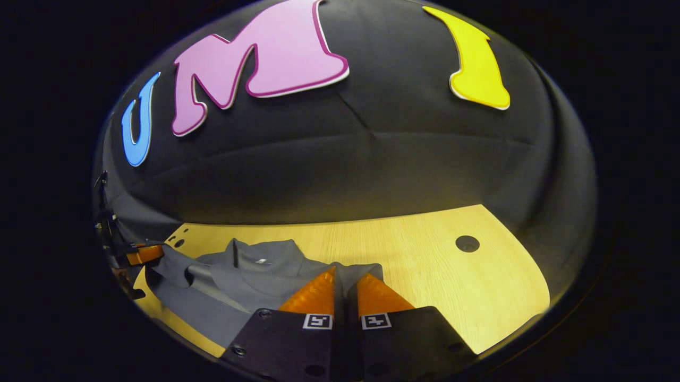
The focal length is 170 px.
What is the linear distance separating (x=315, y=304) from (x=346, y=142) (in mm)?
239

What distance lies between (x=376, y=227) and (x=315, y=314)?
318mm

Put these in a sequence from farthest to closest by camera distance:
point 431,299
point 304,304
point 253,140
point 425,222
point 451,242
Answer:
point 425,222 > point 451,242 > point 253,140 > point 431,299 > point 304,304

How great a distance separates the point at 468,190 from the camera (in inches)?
12.56

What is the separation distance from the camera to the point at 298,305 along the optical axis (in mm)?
81

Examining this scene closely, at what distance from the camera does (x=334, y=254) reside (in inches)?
12.49

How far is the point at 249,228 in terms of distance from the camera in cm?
42.5

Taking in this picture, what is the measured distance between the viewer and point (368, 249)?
316 mm

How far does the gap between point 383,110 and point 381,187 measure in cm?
16.0

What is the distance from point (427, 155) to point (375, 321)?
11.21 inches

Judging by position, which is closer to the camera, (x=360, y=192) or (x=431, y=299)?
(x=431, y=299)

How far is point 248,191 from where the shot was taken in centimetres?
32.5

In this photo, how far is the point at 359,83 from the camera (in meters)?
0.184

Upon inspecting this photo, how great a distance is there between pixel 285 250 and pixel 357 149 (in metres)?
0.266

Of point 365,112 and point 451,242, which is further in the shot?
point 451,242

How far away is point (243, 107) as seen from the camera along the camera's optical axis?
0.650 feet

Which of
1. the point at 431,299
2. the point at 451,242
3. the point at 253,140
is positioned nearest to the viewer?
the point at 431,299

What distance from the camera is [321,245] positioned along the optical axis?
1.135ft

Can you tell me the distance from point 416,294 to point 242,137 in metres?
0.398

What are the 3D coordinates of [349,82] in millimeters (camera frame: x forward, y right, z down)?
(183, 12, -174)

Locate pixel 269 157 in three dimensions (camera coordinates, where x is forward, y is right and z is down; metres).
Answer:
(0.266, -0.122, -0.074)

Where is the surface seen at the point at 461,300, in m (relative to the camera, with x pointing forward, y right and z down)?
(0.160, 0.183, 0.181)

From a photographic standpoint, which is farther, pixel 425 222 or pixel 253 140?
pixel 425 222
